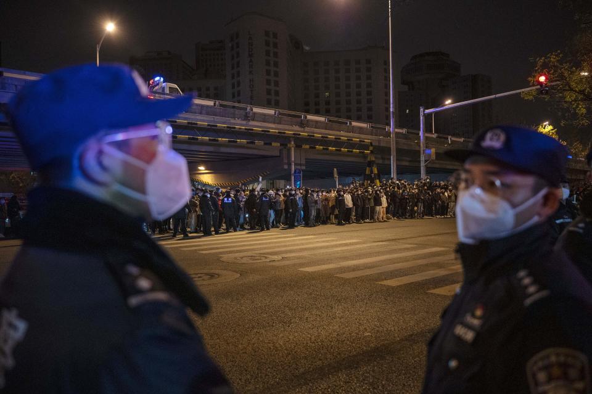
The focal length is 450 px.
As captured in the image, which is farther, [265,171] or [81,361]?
[265,171]

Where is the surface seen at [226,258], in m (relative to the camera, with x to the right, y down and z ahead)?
(-1.71, 1.51, 11.12)

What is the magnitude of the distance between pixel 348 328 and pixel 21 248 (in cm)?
456

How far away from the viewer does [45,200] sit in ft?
4.04

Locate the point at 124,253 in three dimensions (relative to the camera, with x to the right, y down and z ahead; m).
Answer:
(-0.46, 0.15, 1.21)

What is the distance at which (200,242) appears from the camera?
15.4m

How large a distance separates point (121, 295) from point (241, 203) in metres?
21.0

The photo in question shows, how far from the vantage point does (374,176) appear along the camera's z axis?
30359 millimetres

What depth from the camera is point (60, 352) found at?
41.2 inches

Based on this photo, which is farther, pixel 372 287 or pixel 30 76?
pixel 30 76

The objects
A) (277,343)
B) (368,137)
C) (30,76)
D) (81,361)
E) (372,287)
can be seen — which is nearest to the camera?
(81,361)

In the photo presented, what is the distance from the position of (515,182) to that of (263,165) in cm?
4205

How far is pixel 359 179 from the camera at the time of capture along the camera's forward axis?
69375 millimetres

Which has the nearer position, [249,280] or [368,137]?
[249,280]

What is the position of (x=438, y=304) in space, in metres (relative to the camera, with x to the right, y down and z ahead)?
(2.01, 1.52, 6.42)

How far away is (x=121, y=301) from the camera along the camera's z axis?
1110 mm

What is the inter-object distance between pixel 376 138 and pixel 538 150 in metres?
43.0

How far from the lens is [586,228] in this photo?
2.40 metres

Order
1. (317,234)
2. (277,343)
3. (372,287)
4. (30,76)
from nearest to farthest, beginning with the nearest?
(277,343) → (372,287) → (317,234) → (30,76)

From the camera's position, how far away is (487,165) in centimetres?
180

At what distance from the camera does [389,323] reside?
5523mm

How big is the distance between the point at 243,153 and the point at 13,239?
22.9 meters

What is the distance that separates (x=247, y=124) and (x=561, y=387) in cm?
3364
